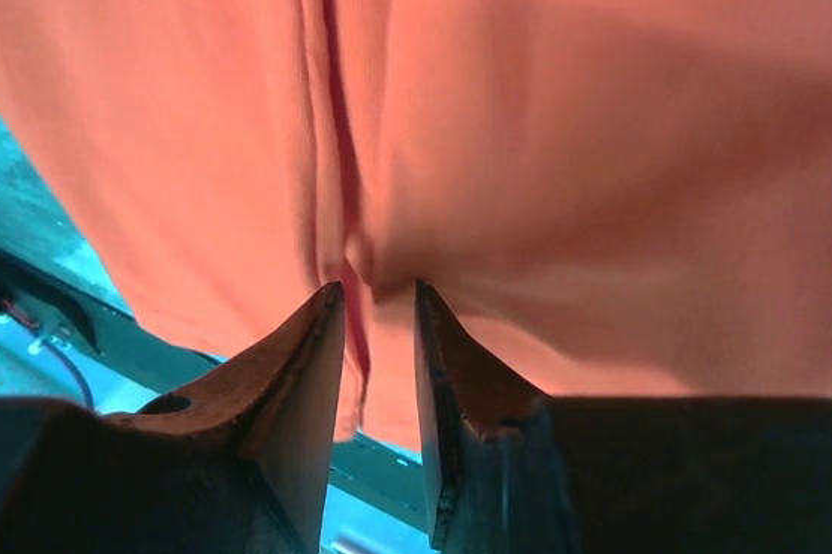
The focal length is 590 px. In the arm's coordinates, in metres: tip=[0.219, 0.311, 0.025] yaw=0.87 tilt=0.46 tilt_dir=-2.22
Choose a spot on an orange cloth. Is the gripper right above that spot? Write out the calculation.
Orange cloth: at (561, 95)
Spot straight below the gripper: (383, 286)
Offset right in the picture ≈ 0.031 m
Offset up in the picture ≈ 0.068 m
Picture right, in the arm's axes = (cos(yaw), sin(yaw)) = (cos(0.87), sin(0.87)) = (0.645, 0.764)
Picture up, in the arm's axes = (-sin(yaw), cos(yaw)) = (-0.764, 0.645)
Move = offset right * picture right + offset up * picture up = 0.031 * (0.645, 0.764) + 0.068 * (-0.764, 0.645) = (-0.032, 0.068) m
Goal = tip + move = (0.219, 0.311) + (-0.032, 0.068) = (0.187, 0.379) m
Distance to move = sqrt((-0.032)^2 + 0.068^2) = 0.075 m
Lined up (within 0.02 m)? 0.075 >= 0.02, so no
